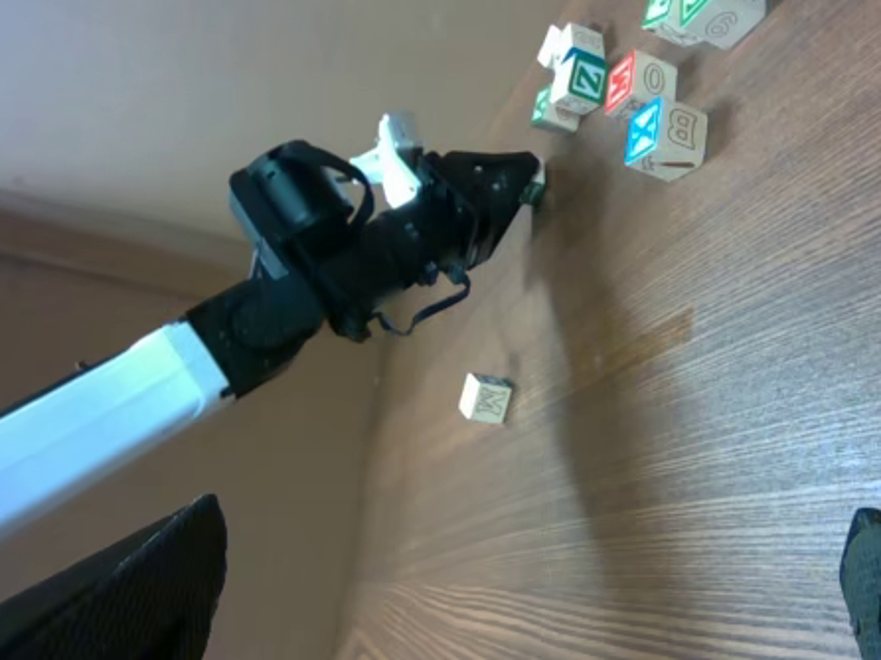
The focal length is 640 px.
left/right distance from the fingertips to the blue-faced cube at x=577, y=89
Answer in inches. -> Right by 1.1 in
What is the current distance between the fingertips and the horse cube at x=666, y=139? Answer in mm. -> About 266 mm
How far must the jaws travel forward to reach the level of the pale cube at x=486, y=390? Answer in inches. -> About 13.7 in
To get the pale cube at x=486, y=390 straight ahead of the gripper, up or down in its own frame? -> Down
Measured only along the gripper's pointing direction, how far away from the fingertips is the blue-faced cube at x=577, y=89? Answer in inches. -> About 16.2 in
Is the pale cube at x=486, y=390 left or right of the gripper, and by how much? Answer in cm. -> Left by 3.9 cm
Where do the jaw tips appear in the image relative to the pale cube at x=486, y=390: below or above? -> Below
